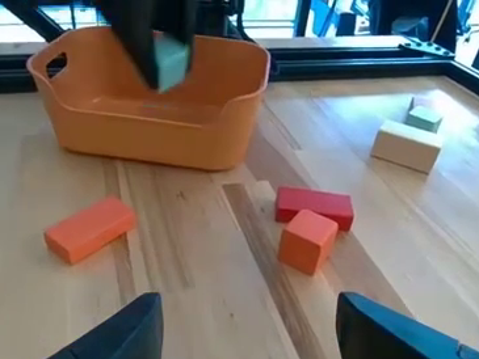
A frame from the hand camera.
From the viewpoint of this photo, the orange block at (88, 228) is 303 millimeters away.
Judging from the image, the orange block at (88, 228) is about 65 millimeters long.
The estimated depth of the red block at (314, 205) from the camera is 338 millimeters.
